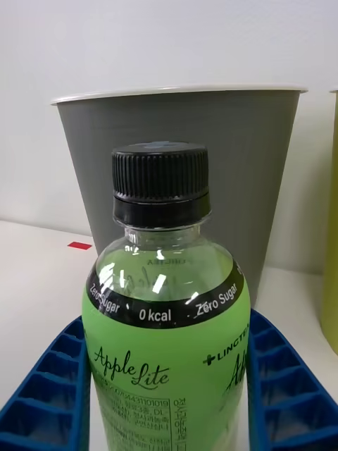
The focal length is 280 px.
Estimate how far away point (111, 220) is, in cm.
21.3
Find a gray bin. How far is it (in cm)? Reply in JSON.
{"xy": [248, 143], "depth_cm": 17.6}
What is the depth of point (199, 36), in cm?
31.6
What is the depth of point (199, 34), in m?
0.315
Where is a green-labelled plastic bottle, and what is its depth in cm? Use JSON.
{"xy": [167, 326], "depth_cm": 8.2}
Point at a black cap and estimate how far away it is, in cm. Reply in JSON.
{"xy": [161, 184], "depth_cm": 8.3}
